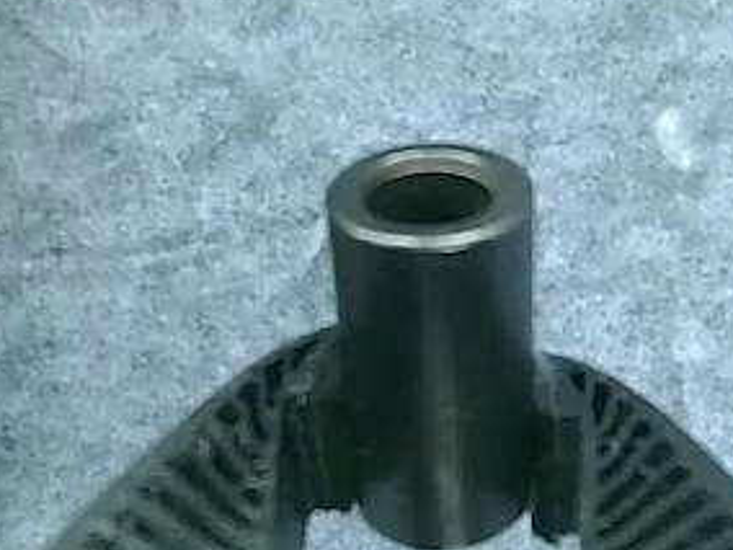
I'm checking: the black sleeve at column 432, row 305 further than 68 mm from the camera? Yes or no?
Yes
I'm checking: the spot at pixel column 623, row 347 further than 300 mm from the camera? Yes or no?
No
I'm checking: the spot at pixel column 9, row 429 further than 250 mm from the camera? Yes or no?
No
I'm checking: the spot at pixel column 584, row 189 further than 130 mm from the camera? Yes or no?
Yes
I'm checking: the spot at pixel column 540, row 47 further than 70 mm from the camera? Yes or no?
Yes
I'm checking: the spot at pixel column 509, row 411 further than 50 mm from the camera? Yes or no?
Yes
